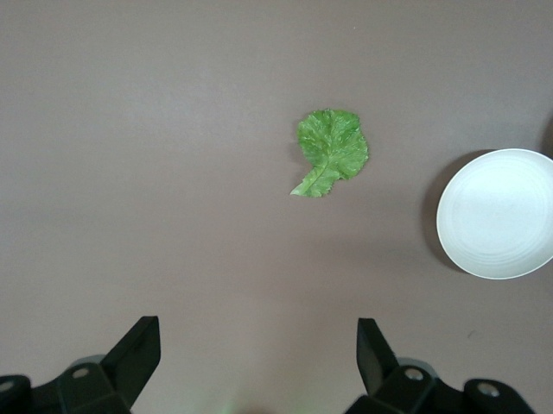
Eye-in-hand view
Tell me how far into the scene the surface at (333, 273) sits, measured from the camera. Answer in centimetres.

Looks like 62.6 centimetres.

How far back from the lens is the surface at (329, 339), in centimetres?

It's about 65.0 centimetres away.

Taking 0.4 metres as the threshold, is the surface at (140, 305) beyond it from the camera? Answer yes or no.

Yes

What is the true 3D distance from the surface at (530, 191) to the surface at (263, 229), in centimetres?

My estimate is 46.8 centimetres.

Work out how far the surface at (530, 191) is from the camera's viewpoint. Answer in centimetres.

Somewhere near 56.7 centimetres.

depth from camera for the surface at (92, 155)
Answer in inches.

Depth: 24.1 inches.

